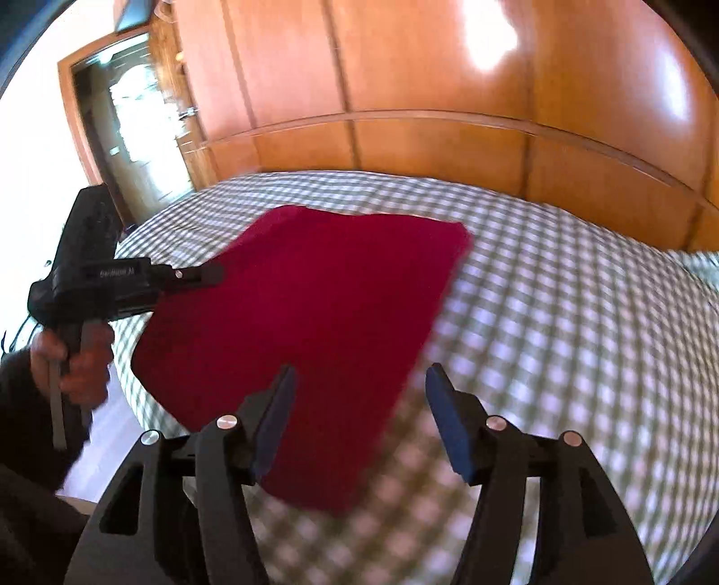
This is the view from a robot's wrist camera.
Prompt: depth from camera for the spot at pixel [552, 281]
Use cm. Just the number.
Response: 25.7

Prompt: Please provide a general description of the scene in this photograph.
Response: A piece of dark red fabric lies on a broad surface covered with a checked cloth, in front of a wall of glossy wooden panels. Black gripper jaws are visible at the bottom of the view. At the left, a hand holds another black gripper device near the fabric.

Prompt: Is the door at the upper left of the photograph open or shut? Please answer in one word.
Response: Open

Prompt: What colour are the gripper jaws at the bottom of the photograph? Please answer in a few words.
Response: They are black.

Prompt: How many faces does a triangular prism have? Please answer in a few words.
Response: Five faces.

